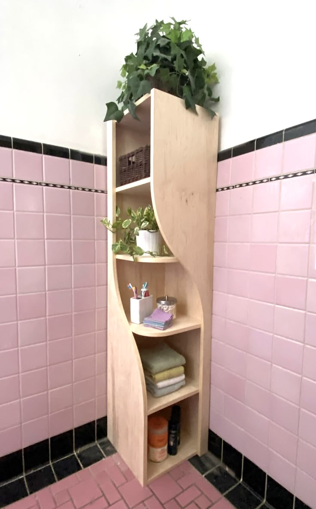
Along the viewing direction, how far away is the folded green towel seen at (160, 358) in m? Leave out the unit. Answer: 1.170
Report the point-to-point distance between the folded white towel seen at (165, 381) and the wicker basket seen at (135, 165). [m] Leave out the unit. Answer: 0.785
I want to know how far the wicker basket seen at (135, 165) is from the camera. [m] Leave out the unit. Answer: 1.086
